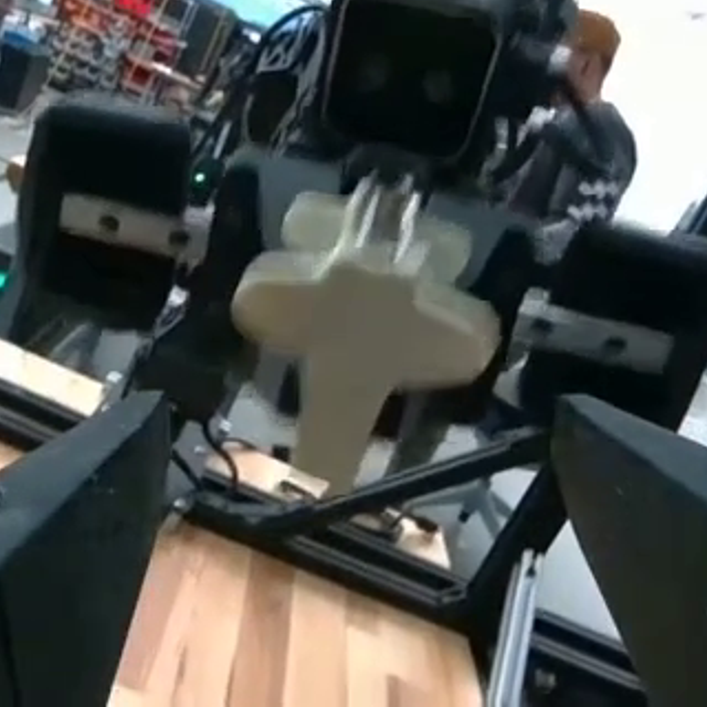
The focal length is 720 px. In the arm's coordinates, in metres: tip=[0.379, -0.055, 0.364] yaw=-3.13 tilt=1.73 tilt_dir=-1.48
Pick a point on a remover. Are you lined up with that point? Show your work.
Remover: pixel (363, 321)
Going straight down, the gripper lands at: (367, 439)
Gap right in the picture ≈ -0.007 m
Gap up in the picture ≈ 0.007 m
Picture right, in the arm's axes = (cos(yaw), sin(yaw)) = (cos(-3.13), sin(-3.13)) = (-1.000, -0.012)
Picture up, in the arm's axes = (-sin(yaw), cos(yaw)) = (0.012, -1.000)
Move = gap right × picture right + gap up × picture up = -0.007 × (-1.000, -0.012) + 0.007 × (0.012, -1.000) = (0.007, -0.007) m
Goal = tip + move = (0.379, -0.055) + (0.007, -0.007) = (0.386, -0.062) m
Distance to move = √(0.007² + (-0.007)²) = 0.010 m
Lined up (within 0.02 m)? 0.010 < 0.02, so yes
